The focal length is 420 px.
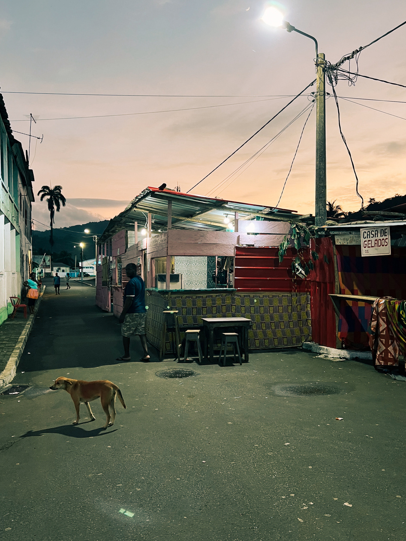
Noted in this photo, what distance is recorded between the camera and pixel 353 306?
10.2 metres

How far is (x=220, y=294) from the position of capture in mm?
10600

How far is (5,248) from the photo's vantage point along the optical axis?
1733 cm

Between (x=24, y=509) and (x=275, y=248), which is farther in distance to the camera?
(x=275, y=248)

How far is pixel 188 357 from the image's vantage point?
9789 mm

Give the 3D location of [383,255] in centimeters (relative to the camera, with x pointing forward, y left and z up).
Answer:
(968, -415, 34)

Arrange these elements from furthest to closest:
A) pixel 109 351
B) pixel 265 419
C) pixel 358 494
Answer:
1. pixel 109 351
2. pixel 265 419
3. pixel 358 494

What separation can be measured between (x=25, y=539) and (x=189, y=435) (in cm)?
223

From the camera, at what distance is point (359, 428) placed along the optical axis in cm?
515

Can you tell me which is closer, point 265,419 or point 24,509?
point 24,509

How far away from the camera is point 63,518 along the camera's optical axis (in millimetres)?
3215

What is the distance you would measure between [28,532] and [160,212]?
1126 cm

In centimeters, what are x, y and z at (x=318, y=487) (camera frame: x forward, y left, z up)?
(372, -102, -192)

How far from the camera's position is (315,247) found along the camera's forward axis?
10.6 metres

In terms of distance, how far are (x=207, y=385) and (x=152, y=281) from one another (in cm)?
686

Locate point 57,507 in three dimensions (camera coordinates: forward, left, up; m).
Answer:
(3.37, 1.17, -1.90)

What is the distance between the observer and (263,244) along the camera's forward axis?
38.2ft

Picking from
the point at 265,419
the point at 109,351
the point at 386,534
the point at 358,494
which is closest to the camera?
the point at 386,534

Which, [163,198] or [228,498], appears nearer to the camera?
[228,498]

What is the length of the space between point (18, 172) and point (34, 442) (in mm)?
22103

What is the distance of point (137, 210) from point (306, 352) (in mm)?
6919

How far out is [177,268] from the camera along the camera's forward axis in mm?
20554

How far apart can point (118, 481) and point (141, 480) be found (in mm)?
208
